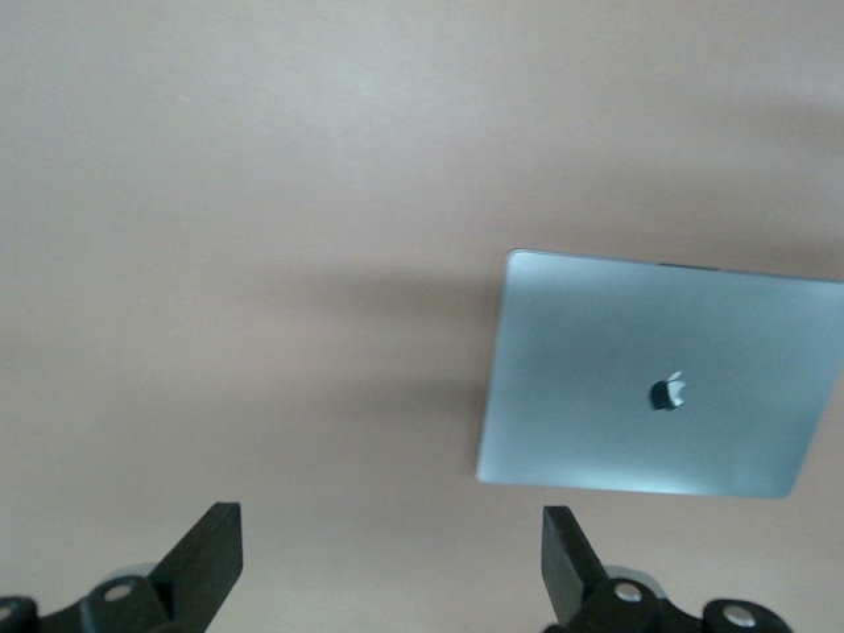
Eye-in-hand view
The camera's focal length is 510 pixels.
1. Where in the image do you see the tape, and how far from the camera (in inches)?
Not in this picture.
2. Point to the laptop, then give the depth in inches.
x=660, y=376, 17in
